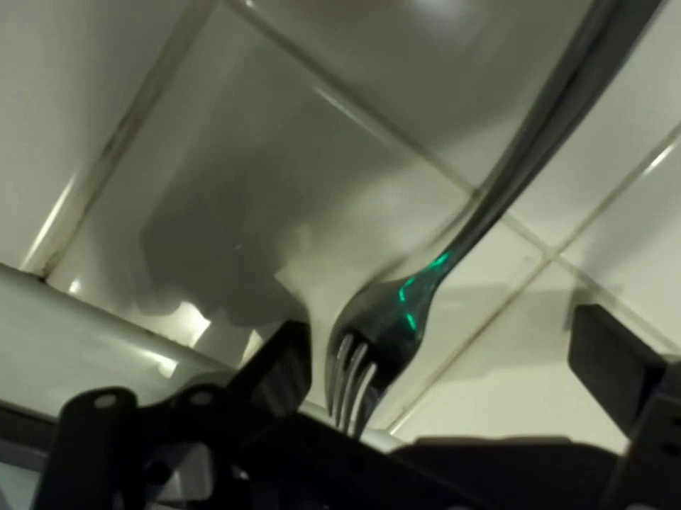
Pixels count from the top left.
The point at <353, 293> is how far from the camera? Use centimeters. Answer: 14.6 centimeters.
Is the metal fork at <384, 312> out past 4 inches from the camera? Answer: Yes.
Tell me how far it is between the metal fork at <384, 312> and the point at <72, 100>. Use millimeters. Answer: 90 millimeters.
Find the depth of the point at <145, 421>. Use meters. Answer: 0.100 meters.
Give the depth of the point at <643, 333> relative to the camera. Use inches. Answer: 7.0 inches.
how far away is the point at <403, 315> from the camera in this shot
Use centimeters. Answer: 14.3 centimeters.
